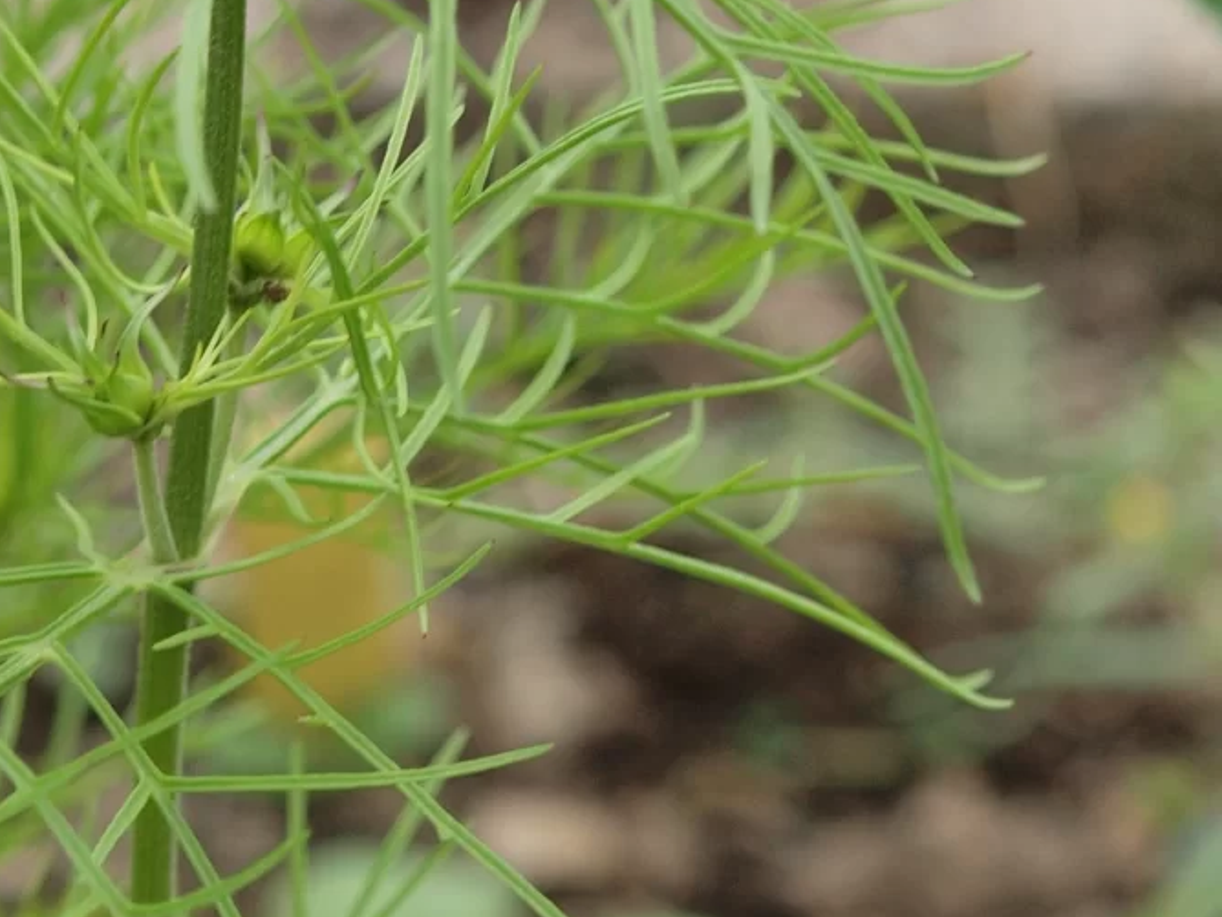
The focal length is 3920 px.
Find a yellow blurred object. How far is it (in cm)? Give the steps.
Pixel: (324, 584)
Edge pixels: (302, 442), (346, 709)
Size in the image = sqrt((346 - 302)^2 + (709 - 442)^2) = 271 px
True size: about 4.8 cm
Distance from the camera = focal length * true size / size in the image = 3920 * 4.8 / 271 = 69.4 cm
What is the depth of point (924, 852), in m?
0.685
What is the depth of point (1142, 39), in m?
0.883
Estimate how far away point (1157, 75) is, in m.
0.869
